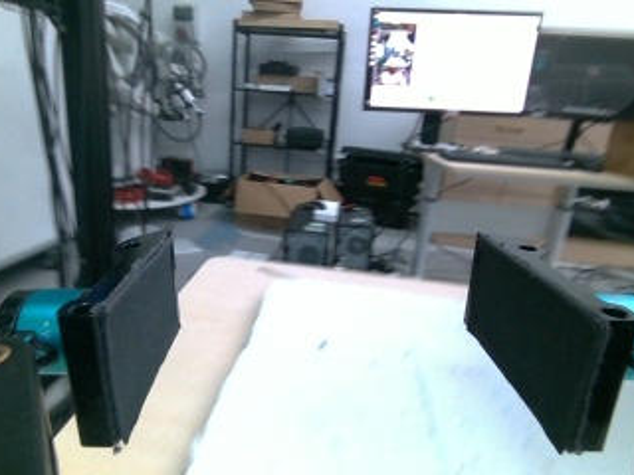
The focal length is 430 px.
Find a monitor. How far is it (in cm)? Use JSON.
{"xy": [448, 60], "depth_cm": 159.3}
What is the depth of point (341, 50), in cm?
272.9
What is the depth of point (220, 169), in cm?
331.2
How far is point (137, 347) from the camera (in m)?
0.081
